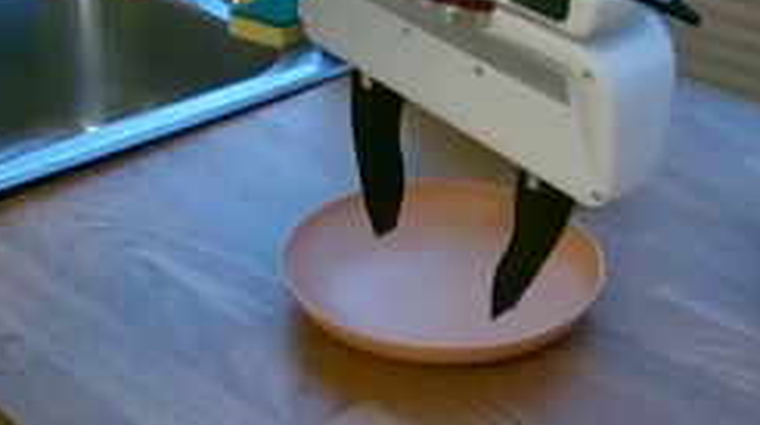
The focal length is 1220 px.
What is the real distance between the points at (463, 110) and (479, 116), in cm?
0.9
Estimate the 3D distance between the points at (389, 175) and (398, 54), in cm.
7.9
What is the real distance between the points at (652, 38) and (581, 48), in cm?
3.1
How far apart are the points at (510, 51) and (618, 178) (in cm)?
7.2
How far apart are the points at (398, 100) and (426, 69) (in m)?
0.047
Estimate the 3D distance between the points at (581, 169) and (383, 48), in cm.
12.0
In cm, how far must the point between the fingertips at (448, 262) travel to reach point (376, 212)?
4.6
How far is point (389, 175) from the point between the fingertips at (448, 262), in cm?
5.4
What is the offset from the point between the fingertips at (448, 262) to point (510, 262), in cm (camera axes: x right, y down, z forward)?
2.6, 0.1, -5.2
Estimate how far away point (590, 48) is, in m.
0.470
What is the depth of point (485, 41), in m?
0.525
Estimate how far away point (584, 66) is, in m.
0.482
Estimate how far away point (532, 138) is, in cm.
52.4
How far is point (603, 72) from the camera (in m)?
0.472
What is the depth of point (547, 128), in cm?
51.5
